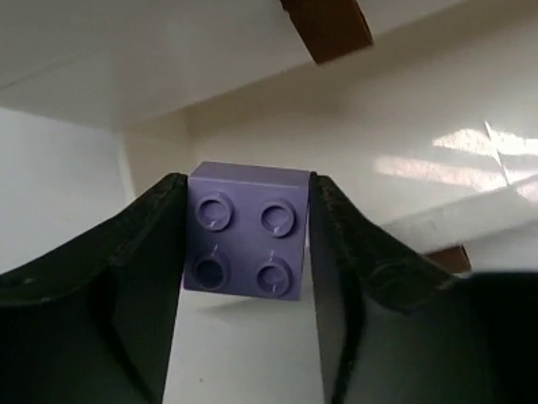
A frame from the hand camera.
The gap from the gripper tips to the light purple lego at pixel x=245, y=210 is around 0.5 in.
